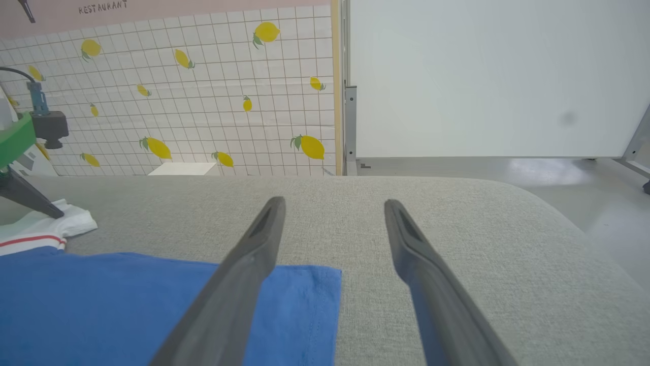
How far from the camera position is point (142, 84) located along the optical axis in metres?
0.83

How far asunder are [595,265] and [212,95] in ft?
3.13

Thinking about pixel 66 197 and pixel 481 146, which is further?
pixel 481 146

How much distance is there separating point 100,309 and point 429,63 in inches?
40.01

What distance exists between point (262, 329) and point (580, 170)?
1.50 metres

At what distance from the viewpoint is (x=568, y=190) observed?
1.00 m

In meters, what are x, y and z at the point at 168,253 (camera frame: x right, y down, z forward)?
(-0.157, 0.072, 0.250)

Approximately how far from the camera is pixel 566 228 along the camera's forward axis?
0.913 feet

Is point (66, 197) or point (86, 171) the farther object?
point (86, 171)

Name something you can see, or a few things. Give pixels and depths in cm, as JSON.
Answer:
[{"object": "lemon-patterned tile wall", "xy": [203, 102], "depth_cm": 84.9}]

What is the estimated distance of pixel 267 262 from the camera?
86 mm

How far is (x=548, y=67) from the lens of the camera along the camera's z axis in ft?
2.76

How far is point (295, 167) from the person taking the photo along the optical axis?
947 millimetres

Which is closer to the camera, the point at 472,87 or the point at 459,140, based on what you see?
the point at 472,87

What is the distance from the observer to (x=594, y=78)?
2.758 feet

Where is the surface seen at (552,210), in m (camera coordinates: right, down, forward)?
(0.293, 0.036, 0.316)

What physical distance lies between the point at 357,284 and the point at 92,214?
0.35 meters

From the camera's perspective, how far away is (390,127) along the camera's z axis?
1006 millimetres
